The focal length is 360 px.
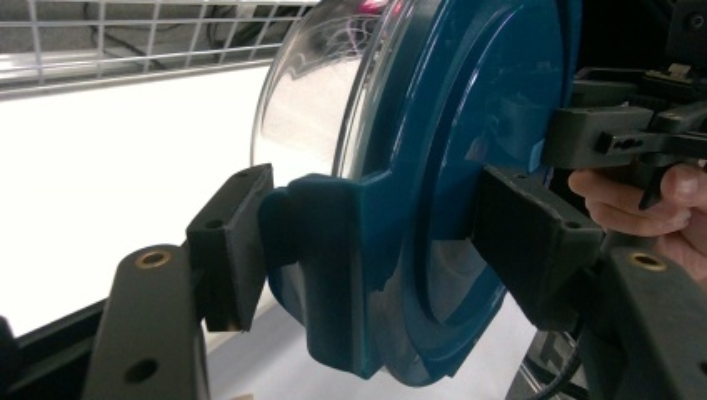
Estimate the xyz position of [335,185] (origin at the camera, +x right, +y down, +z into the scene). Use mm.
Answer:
(-4, -3, 75)

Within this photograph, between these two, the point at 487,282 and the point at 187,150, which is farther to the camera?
the point at 187,150

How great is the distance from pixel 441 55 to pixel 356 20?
0.040m

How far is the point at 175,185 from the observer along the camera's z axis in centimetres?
38.4

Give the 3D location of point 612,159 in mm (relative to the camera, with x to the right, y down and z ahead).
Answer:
(107, -17, 149)

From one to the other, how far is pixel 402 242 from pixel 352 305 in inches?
0.76

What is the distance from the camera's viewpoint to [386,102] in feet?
0.261

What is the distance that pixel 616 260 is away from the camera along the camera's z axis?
0.070m

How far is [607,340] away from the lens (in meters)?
0.069

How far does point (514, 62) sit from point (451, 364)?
11.3 centimetres

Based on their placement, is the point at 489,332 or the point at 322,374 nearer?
the point at 322,374

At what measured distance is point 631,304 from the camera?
0.197 ft

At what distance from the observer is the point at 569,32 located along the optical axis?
138mm

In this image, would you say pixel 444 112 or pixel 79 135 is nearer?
pixel 444 112

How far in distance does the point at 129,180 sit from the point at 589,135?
1.269 feet

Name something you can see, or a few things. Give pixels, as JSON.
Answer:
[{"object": "round blue-lidded clear container", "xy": [434, 182]}]

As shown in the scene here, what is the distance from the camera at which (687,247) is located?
0.704ft

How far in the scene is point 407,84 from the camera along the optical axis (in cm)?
7.8
